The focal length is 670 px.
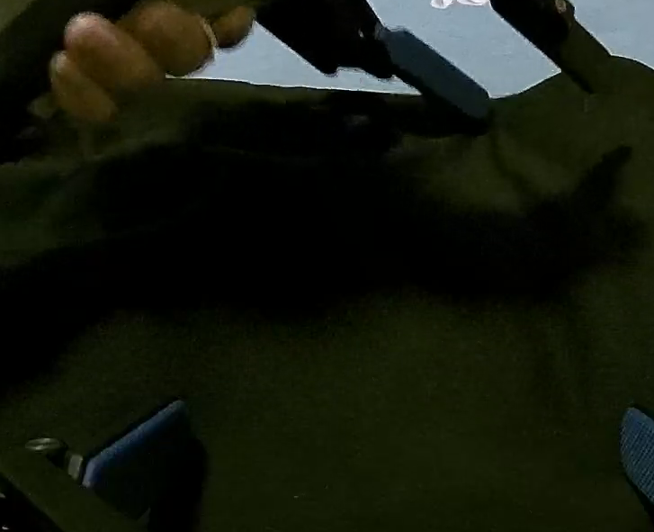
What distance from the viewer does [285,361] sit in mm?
170

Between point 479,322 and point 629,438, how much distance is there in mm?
65

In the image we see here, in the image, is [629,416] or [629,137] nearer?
[629,416]

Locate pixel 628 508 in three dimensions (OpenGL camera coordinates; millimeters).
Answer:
(60, -50, -120)

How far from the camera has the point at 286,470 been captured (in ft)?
0.478

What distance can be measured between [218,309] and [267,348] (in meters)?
0.031

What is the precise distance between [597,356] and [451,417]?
4.3cm

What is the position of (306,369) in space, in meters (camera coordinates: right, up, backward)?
(-0.005, -0.026, -0.167)

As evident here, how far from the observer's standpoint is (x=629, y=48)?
0.341 m

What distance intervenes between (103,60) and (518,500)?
5.62 inches

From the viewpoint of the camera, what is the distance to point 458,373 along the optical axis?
0.159 metres

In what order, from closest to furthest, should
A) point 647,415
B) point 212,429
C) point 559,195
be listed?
point 647,415 → point 212,429 → point 559,195

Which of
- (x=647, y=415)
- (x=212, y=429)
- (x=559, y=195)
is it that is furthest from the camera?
(x=559, y=195)

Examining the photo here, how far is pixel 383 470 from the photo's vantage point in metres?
0.141

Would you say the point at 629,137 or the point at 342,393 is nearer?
the point at 342,393

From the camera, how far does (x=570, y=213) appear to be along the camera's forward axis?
0.206 meters

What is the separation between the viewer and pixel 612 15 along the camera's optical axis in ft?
1.279

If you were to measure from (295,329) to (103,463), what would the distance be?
0.091 metres

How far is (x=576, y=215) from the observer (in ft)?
0.674

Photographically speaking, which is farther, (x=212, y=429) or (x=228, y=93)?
(x=228, y=93)

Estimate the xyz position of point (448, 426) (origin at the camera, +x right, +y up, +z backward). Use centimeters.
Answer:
(2.7, -3.6, -14.7)

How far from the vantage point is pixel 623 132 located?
0.758 ft
